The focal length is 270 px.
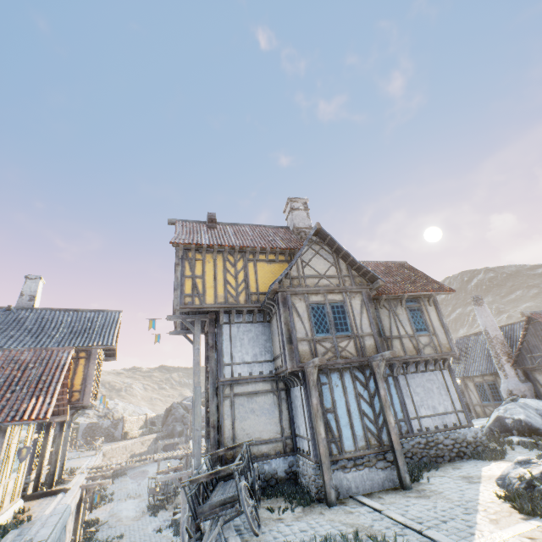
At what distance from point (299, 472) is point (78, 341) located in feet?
46.6

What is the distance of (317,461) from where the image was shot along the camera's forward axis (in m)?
8.89

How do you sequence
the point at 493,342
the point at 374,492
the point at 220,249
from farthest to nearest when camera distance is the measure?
1. the point at 493,342
2. the point at 220,249
3. the point at 374,492

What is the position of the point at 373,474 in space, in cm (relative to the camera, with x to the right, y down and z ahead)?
(340, 679, 903)

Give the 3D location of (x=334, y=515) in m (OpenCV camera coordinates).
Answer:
(1.77, 6.75, 7.48)

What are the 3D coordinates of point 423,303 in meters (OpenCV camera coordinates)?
(7.70, 1.64, 13.66)

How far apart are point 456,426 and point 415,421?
1947 mm

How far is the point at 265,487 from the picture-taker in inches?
388

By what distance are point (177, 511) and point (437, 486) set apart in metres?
17.3

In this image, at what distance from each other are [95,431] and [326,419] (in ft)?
146

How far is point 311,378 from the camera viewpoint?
30.9 feet

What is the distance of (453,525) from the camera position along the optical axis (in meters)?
6.24

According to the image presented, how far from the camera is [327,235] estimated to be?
12.3m

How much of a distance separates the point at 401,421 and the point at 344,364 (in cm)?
408

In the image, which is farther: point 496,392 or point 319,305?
point 496,392

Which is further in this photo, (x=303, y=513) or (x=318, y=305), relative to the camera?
(x=318, y=305)

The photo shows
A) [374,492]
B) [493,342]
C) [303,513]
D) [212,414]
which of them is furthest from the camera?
[493,342]

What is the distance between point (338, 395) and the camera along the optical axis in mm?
9984

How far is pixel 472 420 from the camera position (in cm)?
1766

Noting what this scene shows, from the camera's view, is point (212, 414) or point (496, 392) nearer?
point (212, 414)

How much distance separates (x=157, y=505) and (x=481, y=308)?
27483mm

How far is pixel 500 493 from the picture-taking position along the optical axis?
24.9 feet

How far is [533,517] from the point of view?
615cm
